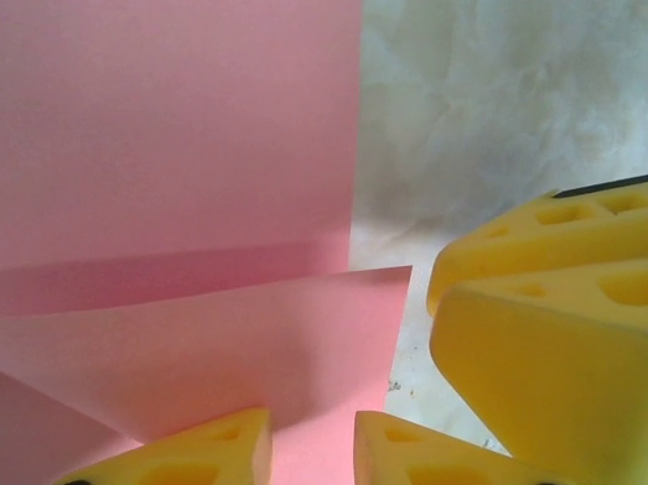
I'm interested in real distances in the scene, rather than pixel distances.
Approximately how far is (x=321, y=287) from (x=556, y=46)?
0.374 ft

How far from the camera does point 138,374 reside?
0.298 ft

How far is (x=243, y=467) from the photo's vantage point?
0.067 m

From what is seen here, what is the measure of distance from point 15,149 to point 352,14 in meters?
0.071

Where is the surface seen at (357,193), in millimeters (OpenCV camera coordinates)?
(8, -12, 118)

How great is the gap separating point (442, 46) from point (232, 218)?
7.1cm

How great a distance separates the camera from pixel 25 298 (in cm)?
7.7

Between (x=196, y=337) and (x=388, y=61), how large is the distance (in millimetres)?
75

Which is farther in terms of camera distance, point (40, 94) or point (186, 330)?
point (186, 330)

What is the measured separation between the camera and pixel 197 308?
0.316ft

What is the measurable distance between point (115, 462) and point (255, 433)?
2.1 cm

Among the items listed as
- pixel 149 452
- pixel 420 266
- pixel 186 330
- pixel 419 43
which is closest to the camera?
pixel 149 452

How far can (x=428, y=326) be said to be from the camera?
0.149 metres

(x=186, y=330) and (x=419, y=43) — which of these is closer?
(x=186, y=330)

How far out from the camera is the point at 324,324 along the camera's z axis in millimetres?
113

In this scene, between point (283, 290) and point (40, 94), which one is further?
point (283, 290)

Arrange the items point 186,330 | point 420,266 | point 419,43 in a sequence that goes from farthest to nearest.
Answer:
point 420,266
point 419,43
point 186,330

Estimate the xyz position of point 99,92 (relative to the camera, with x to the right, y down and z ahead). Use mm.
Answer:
(-36, -24, 77)

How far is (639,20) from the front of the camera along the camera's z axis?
188 millimetres

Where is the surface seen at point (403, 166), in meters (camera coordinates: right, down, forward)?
(0.020, -0.019, 0.125)

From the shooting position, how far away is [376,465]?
69mm

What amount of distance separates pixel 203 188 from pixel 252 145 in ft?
0.043

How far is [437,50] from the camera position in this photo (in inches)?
4.85
